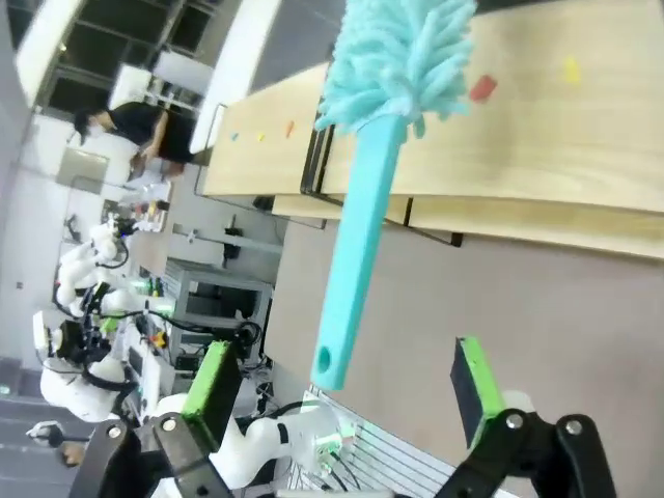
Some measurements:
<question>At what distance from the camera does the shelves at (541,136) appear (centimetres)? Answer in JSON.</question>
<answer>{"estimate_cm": 26.3}</answer>
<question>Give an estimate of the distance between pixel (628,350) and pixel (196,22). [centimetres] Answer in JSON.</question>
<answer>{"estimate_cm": 592.8}</answer>
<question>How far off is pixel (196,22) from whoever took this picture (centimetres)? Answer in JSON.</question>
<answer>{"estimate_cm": 448.2}</answer>
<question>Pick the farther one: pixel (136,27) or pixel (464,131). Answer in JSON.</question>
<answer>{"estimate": "pixel (136,27)"}</answer>
